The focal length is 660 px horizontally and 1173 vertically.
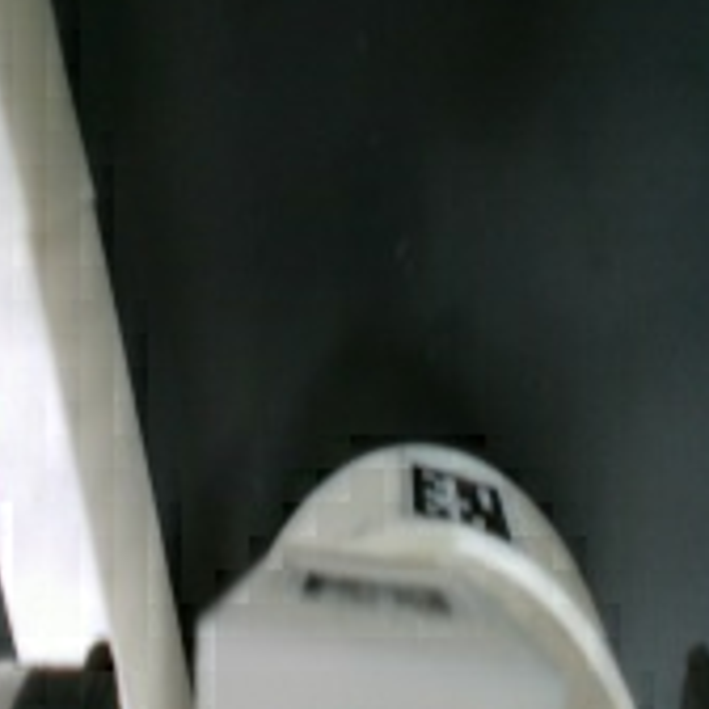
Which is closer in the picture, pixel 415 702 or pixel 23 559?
pixel 415 702

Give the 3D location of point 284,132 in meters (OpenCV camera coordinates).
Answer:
(-0.016, -0.028, 0.151)

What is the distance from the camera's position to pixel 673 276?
0.151m

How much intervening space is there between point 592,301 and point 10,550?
12.8cm

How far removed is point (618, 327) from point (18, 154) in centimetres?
12.8

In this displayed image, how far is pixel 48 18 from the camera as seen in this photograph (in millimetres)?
147

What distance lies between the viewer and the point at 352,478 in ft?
0.503

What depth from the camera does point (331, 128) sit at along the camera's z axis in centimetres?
15.1

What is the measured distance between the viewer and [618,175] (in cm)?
14.9

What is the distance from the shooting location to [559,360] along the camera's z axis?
15.5 centimetres

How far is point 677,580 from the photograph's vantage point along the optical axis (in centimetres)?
16.0

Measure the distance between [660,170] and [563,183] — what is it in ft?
0.069

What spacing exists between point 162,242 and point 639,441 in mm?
114

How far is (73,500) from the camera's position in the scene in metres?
0.132

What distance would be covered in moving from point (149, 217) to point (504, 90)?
3.24 inches

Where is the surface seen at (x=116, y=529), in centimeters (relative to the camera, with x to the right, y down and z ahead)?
(-5.1, 2.1, 14.2)

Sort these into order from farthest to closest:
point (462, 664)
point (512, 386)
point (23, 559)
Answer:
point (512, 386) → point (23, 559) → point (462, 664)

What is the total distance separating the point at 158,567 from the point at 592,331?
10.6 centimetres

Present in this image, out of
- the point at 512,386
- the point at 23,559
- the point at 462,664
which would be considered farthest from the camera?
the point at 512,386

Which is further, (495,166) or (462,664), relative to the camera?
(495,166)

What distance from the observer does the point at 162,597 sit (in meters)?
0.158

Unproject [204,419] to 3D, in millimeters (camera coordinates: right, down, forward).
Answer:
(-36, 9, 160)

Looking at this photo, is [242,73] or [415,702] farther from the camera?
[242,73]
